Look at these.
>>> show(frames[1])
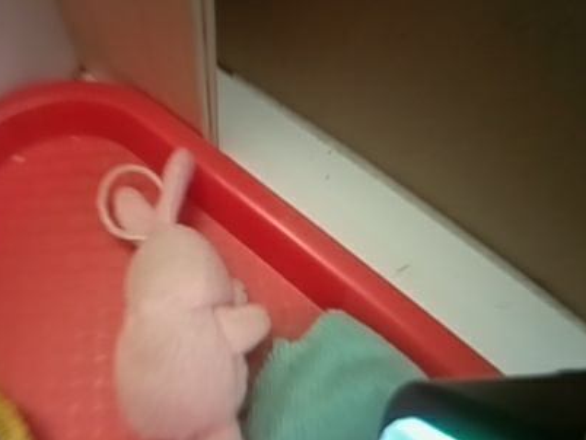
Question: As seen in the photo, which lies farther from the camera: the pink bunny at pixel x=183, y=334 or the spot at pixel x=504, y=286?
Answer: the spot at pixel x=504, y=286

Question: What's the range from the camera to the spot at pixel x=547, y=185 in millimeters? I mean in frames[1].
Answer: 159 mm

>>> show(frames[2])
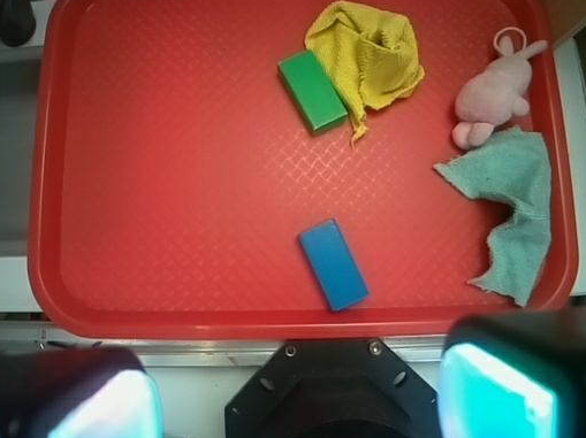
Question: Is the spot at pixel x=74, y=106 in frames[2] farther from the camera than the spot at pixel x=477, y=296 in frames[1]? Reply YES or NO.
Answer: YES

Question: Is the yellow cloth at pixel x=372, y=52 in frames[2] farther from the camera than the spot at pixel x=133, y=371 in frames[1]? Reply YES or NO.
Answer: YES

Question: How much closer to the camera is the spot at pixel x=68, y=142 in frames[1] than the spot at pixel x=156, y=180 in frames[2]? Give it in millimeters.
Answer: 110 mm

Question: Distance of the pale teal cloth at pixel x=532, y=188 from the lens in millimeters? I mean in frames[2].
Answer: 269 mm

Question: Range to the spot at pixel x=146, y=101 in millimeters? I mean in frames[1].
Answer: 185 mm

